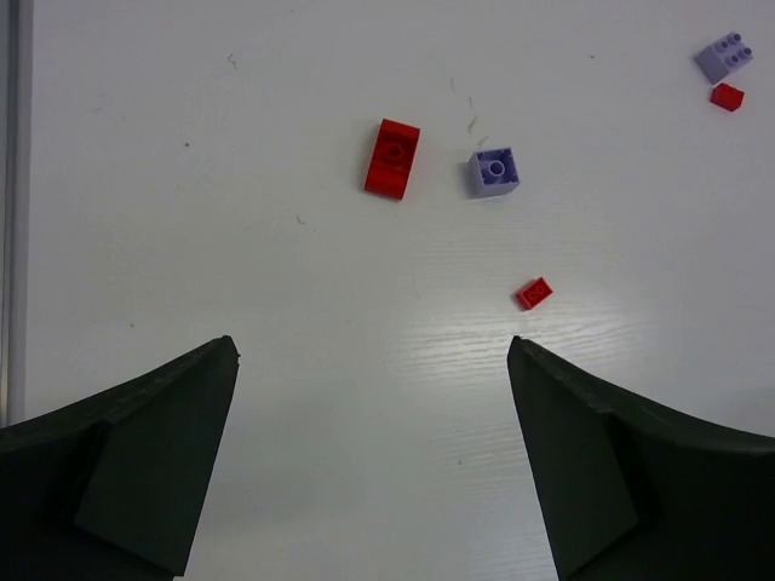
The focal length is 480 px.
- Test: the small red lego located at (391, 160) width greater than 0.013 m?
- yes
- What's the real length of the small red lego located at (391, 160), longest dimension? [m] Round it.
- The longest side of the small red lego located at (391, 160) is approximately 0.06 m.
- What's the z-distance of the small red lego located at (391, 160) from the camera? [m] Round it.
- The distance from the camera to the small red lego located at (391, 160) is 0.37 m.
